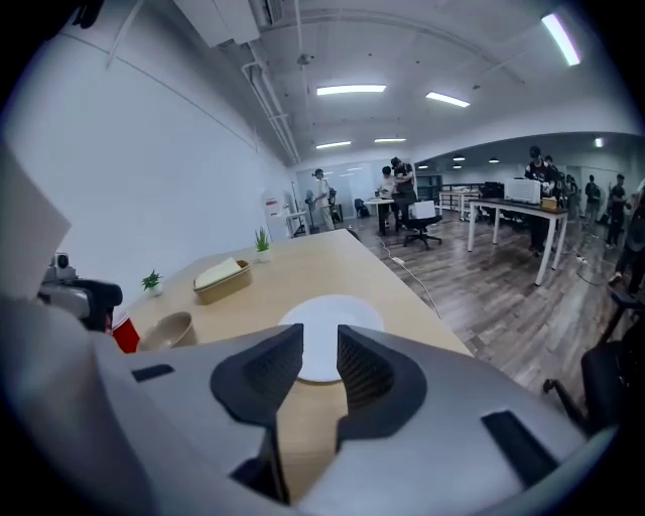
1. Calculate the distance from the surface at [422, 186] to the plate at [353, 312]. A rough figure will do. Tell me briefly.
That's roughly 599 cm.
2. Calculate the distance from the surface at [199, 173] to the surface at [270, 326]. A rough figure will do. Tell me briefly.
That's roughly 145 cm.
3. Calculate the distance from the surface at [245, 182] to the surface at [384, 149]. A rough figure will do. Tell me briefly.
That's roughly 497 cm.
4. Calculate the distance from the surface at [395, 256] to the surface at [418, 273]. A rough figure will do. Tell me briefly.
That's roughly 57 cm.
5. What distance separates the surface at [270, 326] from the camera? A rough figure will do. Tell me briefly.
That's 24 cm.
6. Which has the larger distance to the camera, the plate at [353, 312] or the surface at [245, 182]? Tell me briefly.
It's the surface at [245, 182].
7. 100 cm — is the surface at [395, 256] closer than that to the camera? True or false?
false
